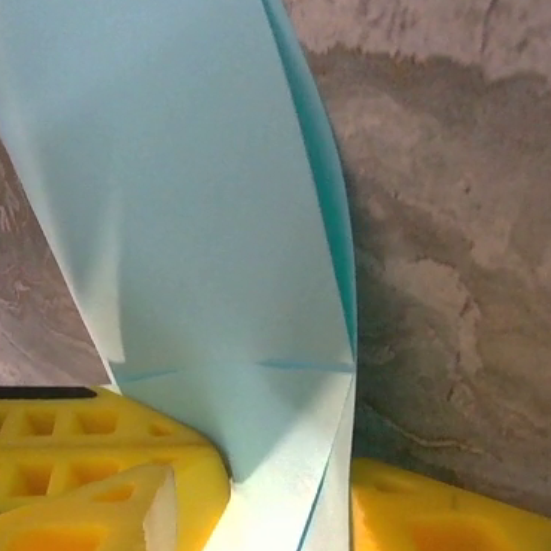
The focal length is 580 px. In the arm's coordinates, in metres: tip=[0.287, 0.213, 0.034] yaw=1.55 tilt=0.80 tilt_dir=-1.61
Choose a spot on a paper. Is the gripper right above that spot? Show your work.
Paper: at (134, 58)
Spot straight below the gripper: (327, 431)
Gap right in the picture: about -0.045 m
Gap up in the picture: about 0.062 m
Picture right, in the arm's axes = (cos(yaw), sin(yaw)) = (cos(1.55), sin(1.55)) = (0.021, 1.000)
Picture up, in the arm's axes = (-sin(yaw), cos(yaw)) = (-1.000, 0.021)
Move = gap right * picture right + gap up * picture up = -0.045 * (0.021, 1.000) + 0.062 * (-1.000, 0.021) = (-0.063, -0.044) m
New position = tip + move = (0.287, 0.213) + (-0.063, -0.044) = (0.224, 0.169) m
Length of the move = sqrt((-0.063)^2 + (-0.044)^2) = 0.077 m
Lined up (within 0.02 m)? 0.077 >= 0.02, so no
